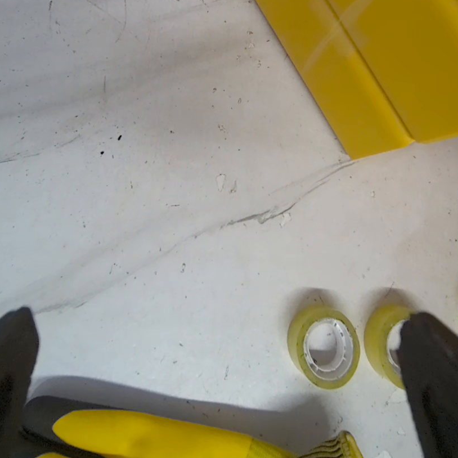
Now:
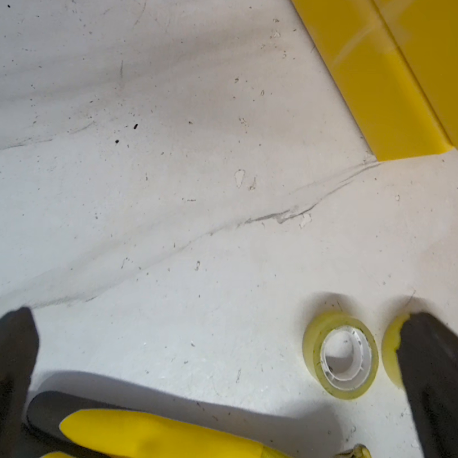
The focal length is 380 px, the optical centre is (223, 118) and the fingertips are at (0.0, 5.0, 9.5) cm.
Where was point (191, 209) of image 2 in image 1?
[175, 214]
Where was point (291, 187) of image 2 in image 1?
[270, 188]
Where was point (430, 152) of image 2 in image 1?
[394, 147]
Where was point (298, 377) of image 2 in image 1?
[284, 371]
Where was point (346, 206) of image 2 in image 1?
[324, 204]
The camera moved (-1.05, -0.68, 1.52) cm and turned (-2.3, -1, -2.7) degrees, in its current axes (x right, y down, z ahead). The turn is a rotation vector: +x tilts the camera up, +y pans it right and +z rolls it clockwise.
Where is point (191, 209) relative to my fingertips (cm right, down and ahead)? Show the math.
Same point in image 1: (175, 214)
Lens distortion: small
Without the rotation = (175, 214) rotated by (2.3, 1, 2.7) degrees = (178, 196)
Disparity in x = 178 - 191 = -13 px
Pixels from centre = 178 - 223 = -45 px
Depth = (focal length · move right - pixels from centre · move ahead) / disparity = (380 · (-1.05) - (-45) · 1.52) / (-13) = (-399 - (-68.4)) / (-13) = -330.6 / (-13) = 25.4 cm
Right of the camera ≈ -2.1 cm
Down from the camera ≈ 5.7 cm
Offset = (right, down, depth) - fingertips = (-2.1, 5.7, 25.4) - (0.0, 5.0, 9.5) = (-2.1, 0.7, 15.9) cm
Between the fingers? no
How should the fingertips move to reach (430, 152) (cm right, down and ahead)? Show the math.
Same point in image 1: (394, 147)
Lens distortion: small
Without the rotation = (394, 147) rotated by (2.3, 1, 2.7) degrees = (400, 140)
Disparity in x = 400 - 430 = -30 px
Pixels from centre = 400 - 223 = 177 px
Depth = (focal length · move right - pixels from centre · move ahead) / disparity = (380 · (-1.05) - 177 · 1.52) / (-30) = (-399 - 269.04) / (-30) = -668.04 / (-30) = 22.3 cm
Right of the camera = (x - centre x) · depth / focal length = (430 - 223) · 22.3 / 380 = 12.1 cm
Down from the camera = (y - centre y) · depth / focal length = (152 - 118) · 22.3 / 380 = 2.0 cm
Offset = (right, down, depth) - fingertips = (12.1, 2.0, 22.3) - (0.0, 5.0, 9.5) = (12.1, -3.0, 12.8) cm
Between the fingers? no
